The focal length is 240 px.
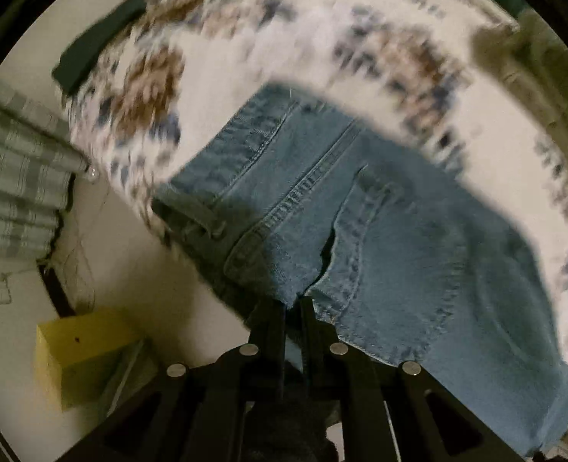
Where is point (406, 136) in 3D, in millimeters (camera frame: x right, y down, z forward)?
(113, -89, 184)

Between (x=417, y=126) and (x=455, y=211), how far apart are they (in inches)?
3.63

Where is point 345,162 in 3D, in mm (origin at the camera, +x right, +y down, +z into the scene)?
(55, -63, 203)

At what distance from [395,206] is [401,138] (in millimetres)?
64

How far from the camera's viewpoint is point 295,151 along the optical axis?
0.671ft

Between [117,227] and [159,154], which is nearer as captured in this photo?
[159,154]

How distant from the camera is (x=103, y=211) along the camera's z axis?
0.74m

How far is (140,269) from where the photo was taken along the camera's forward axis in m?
0.70

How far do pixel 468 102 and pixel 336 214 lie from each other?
221 mm

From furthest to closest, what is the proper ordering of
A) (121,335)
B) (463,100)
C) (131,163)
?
(121,335) > (131,163) > (463,100)

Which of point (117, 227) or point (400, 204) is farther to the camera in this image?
point (117, 227)

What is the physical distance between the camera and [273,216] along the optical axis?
0.20 metres

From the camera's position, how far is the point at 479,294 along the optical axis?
181 millimetres

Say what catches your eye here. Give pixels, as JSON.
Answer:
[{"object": "dark cloth", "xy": [96, 38]}, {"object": "green plaid curtain", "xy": [20, 180]}, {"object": "yellow box", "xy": [77, 353]}]

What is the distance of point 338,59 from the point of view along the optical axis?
0.656 ft

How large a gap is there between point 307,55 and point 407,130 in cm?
13.5

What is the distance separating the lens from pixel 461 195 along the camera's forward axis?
0.19 m

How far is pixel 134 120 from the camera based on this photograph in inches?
9.53
